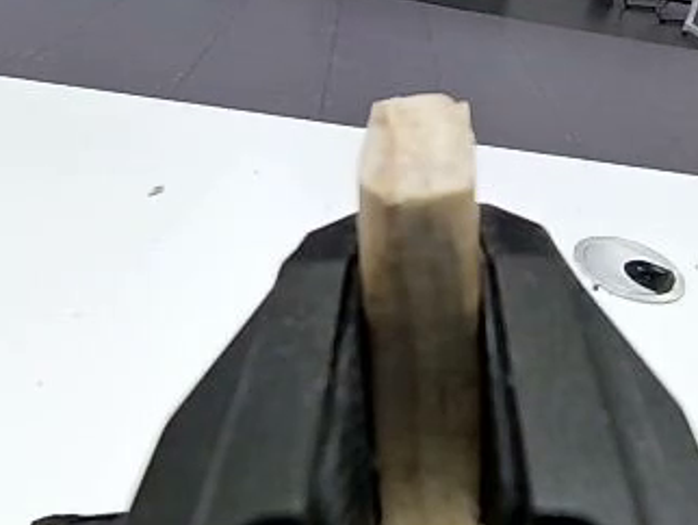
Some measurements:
measured depth of pixel (163,374): 25.7 cm
pixel (248,205) depth: 35.5 cm
measured depth of pixel (493,224): 8.2 cm
the short wooden crossbar @ (423,378) depth: 7.3 cm
pixel (588,306) camera depth: 7.1 cm
pixel (35,430) depth: 23.5 cm
